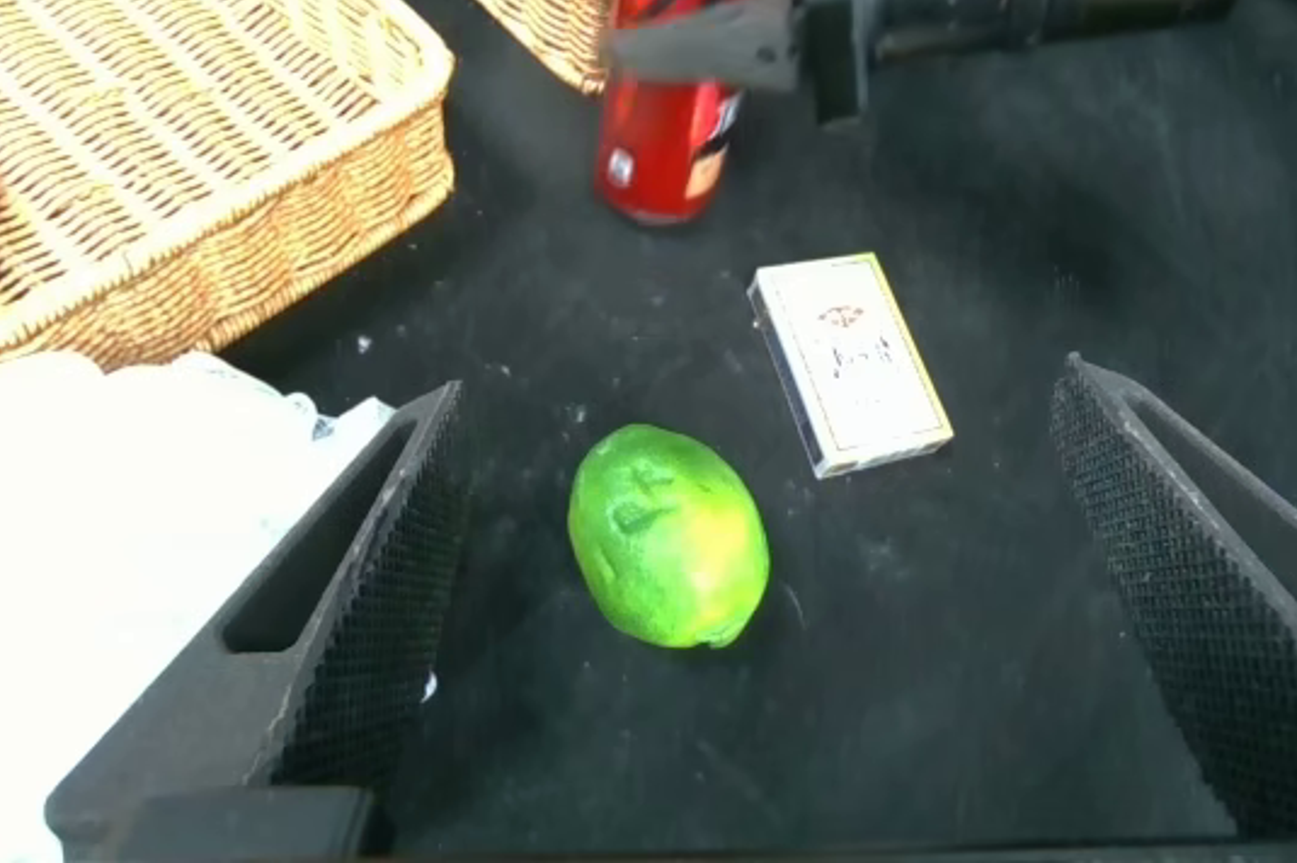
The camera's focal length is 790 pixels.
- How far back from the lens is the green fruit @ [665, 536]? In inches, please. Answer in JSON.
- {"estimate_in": 9.8}
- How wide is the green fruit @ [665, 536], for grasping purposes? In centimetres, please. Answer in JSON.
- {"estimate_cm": 6.6}
